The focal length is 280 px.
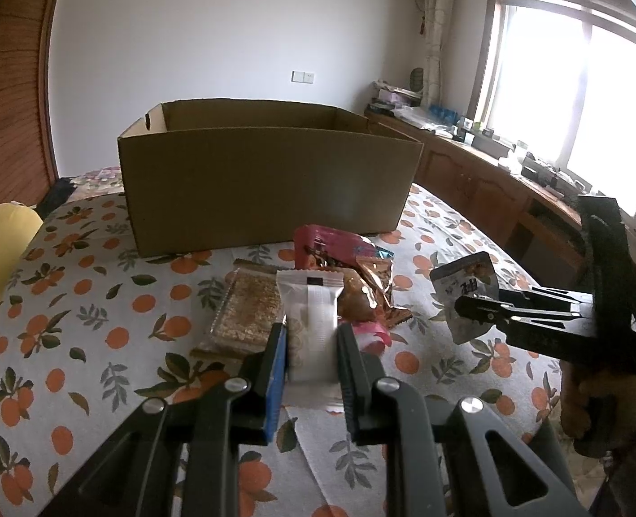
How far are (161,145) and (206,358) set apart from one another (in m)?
0.164

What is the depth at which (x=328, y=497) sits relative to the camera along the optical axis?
0.110 meters

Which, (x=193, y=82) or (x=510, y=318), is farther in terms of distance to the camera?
(x=193, y=82)

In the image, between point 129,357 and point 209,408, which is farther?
point 129,357

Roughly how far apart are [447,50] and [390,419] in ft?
8.062

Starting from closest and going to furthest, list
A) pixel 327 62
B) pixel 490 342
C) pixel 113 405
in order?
1. pixel 113 405
2. pixel 490 342
3. pixel 327 62

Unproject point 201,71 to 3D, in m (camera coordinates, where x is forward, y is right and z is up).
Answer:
(1.439, -0.790, 1.277)

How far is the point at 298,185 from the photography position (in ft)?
0.837

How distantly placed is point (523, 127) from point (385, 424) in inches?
83.52

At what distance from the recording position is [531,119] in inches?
50.08

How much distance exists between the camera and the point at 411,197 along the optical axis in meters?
0.472

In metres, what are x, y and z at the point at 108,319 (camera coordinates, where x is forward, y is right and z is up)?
(0.173, -0.170, -0.049)

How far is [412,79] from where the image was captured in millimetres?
1983

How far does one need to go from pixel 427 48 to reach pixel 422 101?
0.467 m

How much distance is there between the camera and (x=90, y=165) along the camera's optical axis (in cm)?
143.7

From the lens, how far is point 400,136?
0.311 meters

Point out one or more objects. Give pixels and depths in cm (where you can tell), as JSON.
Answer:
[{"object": "cardboard box", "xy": [267, 184], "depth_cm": 24.2}, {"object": "gold foil wrapper", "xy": [367, 291], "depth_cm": 20.5}, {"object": "white snack packet", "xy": [312, 323], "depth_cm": 12.0}, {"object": "pink packet", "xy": [330, 247], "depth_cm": 24.2}, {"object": "clear-wrapped grain bar", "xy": [247, 310]}]

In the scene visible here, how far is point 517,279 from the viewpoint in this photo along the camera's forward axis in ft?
1.051
